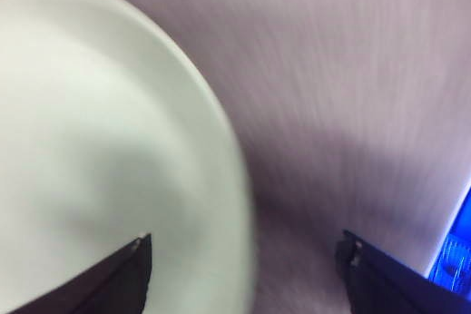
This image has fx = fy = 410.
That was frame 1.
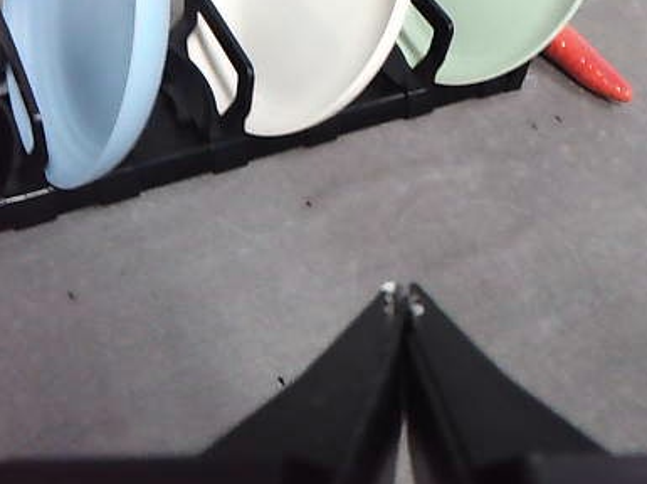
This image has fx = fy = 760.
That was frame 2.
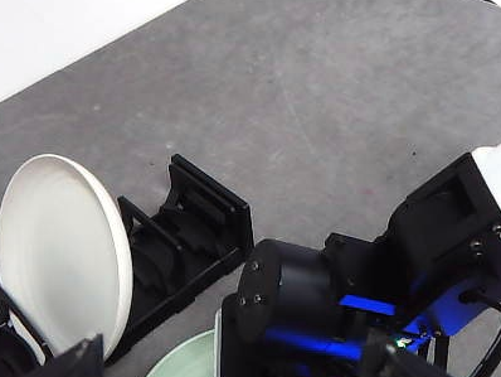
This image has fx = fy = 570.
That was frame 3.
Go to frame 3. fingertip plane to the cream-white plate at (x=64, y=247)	38.5cm
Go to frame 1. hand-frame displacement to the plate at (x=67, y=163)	left: 8.4cm, up: 0.3cm, forward: 6.7cm
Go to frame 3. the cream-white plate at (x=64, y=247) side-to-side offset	left: 16.0cm
